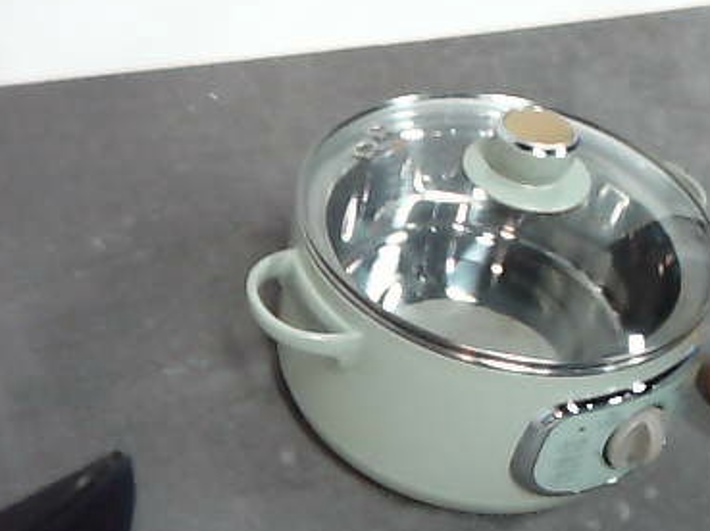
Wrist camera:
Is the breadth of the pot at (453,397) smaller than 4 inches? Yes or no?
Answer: No.
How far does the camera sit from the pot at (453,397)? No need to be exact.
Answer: 42 centimetres.
